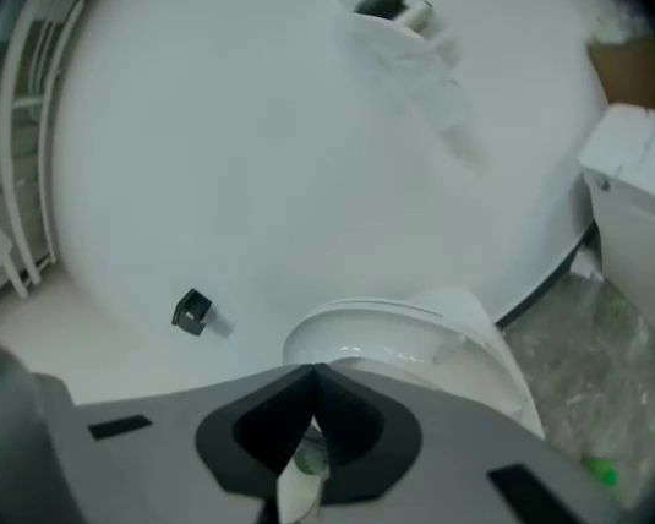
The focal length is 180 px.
| the spot at pixel <246, 179> depth value | 45.2 cm. |
| the spot at pixel <363, 167> camera depth | 43.1 cm. |
| camera proximity the spot at pixel <159, 183> vs the spot at pixel <146, 225> | The spot at pixel <159, 183>. |
| front-most of the spot at pixel <365, 279>, the spot at pixel <280, 164> | The spot at pixel <280, 164>. |
